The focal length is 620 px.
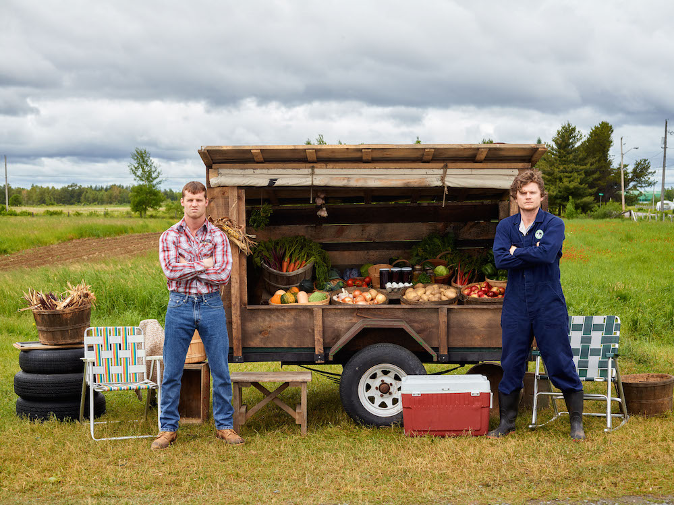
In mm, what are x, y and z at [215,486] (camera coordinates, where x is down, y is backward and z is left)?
(1681, -4442, 872)

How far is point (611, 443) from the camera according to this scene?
5.19 m

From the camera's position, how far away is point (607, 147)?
67.2 m

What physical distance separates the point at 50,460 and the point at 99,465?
17.9 inches

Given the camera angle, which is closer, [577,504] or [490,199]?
[577,504]

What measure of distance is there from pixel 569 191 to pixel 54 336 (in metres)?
57.8

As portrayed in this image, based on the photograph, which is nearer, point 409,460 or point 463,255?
point 409,460

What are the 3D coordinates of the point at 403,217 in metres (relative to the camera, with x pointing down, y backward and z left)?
(-0.46, -8.10, -0.87)

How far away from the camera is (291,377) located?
5703 mm

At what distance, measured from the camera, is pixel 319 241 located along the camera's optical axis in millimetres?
8016

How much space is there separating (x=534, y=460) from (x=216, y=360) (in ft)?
8.98

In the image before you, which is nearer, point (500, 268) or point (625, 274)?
point (500, 268)

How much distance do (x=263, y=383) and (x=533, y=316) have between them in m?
3.97

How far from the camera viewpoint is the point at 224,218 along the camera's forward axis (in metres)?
5.88

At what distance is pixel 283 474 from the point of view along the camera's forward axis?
15.3 ft

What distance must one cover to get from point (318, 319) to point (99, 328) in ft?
7.00

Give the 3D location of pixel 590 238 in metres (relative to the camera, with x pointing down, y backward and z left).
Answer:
(-0.63, -27.37, -11.22)

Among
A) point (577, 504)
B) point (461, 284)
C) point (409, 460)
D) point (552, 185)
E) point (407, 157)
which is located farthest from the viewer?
point (552, 185)

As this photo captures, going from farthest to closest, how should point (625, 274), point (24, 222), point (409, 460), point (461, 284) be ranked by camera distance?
point (24, 222), point (625, 274), point (461, 284), point (409, 460)

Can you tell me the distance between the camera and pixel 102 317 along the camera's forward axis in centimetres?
1207

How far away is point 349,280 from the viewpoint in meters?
7.53

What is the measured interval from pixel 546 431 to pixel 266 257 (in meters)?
3.52

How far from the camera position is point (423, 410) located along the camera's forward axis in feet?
18.0
